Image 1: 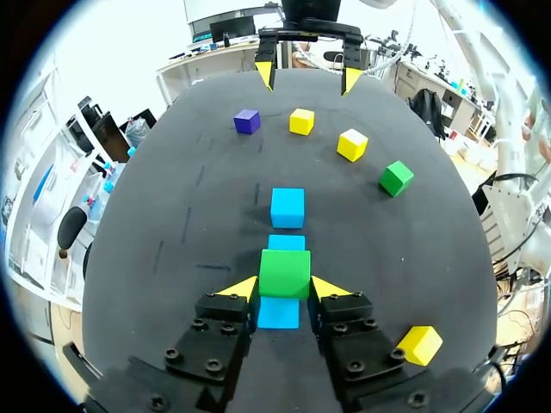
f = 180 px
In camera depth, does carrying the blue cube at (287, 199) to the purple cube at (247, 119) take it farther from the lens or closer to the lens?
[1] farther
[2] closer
[1]
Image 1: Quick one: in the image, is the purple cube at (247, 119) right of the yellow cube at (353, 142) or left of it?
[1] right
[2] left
[2]
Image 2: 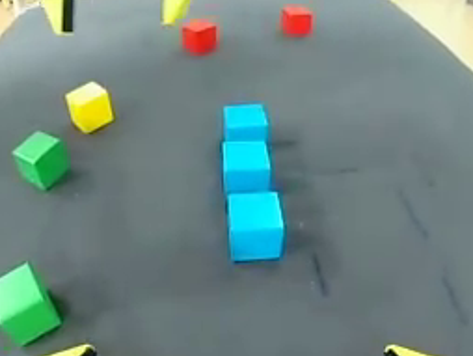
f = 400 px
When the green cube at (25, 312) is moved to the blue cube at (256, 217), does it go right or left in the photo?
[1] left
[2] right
[2]
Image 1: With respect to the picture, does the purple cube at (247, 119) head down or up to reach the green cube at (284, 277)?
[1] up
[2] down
[2]
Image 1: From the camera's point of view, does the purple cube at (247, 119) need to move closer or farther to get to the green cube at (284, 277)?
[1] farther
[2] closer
[2]
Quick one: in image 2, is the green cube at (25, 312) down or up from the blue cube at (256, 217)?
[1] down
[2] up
[1]
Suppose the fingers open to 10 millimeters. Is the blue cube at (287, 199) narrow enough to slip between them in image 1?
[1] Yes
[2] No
[2]
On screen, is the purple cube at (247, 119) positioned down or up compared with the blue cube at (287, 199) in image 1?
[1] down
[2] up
[2]
